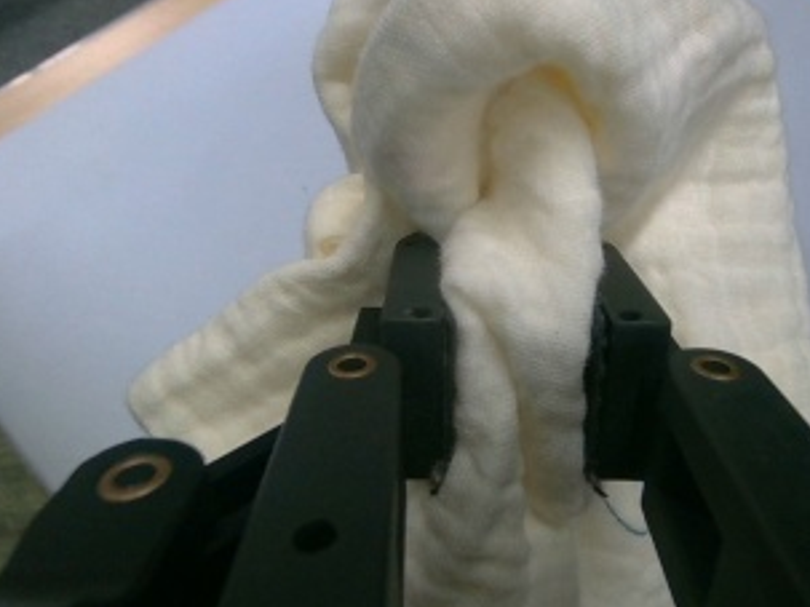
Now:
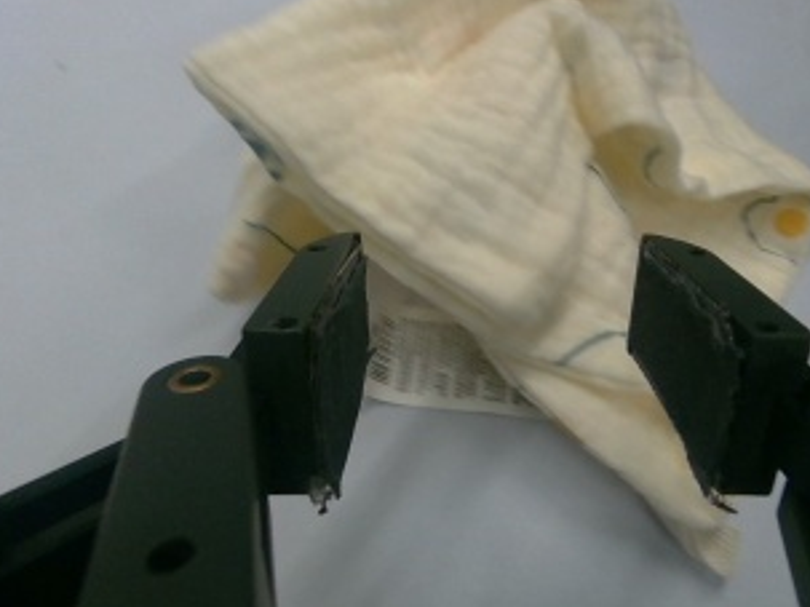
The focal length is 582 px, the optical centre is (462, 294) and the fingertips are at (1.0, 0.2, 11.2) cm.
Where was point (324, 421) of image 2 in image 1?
[564, 488]
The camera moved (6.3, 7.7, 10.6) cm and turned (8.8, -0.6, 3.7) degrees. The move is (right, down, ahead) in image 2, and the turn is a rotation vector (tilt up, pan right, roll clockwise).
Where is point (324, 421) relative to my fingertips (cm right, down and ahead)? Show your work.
Match in image 1: (564, 488)
Lens distortion: small
With the camera's turn undone = (564, 488) rotated by (-8.8, 0.6, -3.7) degrees = (593, 586)
Disparity in x = 593 − 324 = 269 px
Pixels from centre = 593 − 462 = 131 px
Depth = (focal length × move right − pixels from centre × move ahead) ÷ disparity = (582 × 6.3 − 131 × 10.6) ÷ 269 = (3666.6 − 1388.6) ÷ 269 = 2278 ÷ 269 = 8.5 cm
Right of the camera = (x − centre x) × depth ÷ focal length = (324 − 462) × 8.5 ÷ 582 = -2.0 cm
Down from the camera = (y − centre y) × depth ÷ focal length = (421 − 294) × 8.5 ÷ 582 = 1.9 cm
Offset = (right, down, depth) − fingertips = (-2.0, 1.9, 8.5) − (1.0, 0.2, 11.2) = (-3.0, 1.7, -2.7) cm
Is that point where the fingertips would close? maybe
